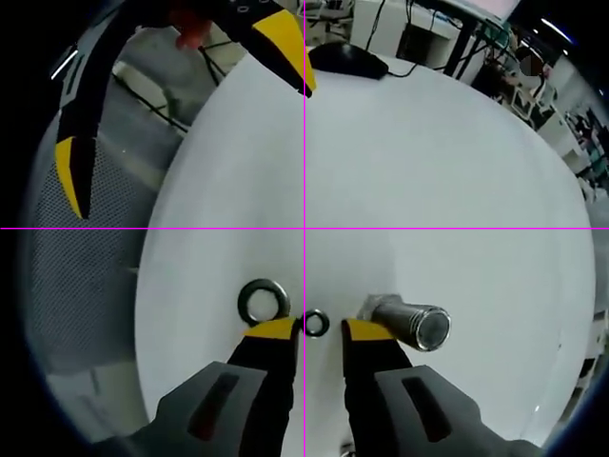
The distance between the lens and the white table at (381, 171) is 6in.
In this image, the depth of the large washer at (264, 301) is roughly 5in.
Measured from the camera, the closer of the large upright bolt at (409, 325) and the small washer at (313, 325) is the large upright bolt.
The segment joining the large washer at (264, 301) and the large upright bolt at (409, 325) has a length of 4in.
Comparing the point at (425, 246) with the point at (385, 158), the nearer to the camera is the point at (425, 246).
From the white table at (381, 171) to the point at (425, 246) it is 3in.
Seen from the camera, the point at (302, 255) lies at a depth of 5in.
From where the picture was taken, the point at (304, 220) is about 6in away.
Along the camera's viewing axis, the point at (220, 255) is 5in out.
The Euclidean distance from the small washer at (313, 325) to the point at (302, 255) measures 2in.
